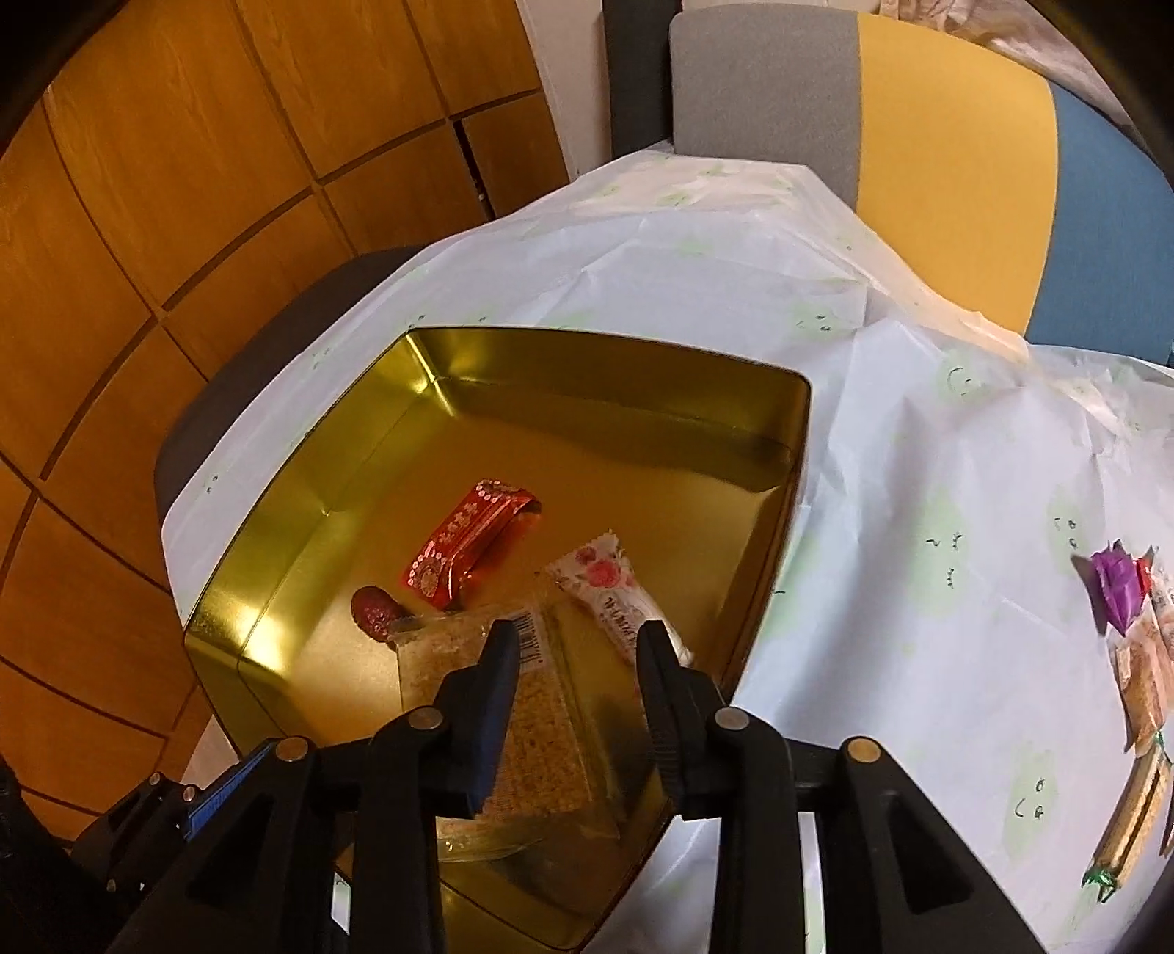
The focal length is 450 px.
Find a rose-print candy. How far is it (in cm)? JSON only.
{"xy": [613, 595], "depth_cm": 17.3}
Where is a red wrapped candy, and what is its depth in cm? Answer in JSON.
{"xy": [467, 547], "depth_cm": 21.8}
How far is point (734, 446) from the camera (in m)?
0.230
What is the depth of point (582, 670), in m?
0.170
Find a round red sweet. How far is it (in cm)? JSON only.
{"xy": [375, 613], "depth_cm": 20.3}
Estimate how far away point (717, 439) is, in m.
0.235
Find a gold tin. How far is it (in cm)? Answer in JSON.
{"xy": [610, 368], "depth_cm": 24.4}
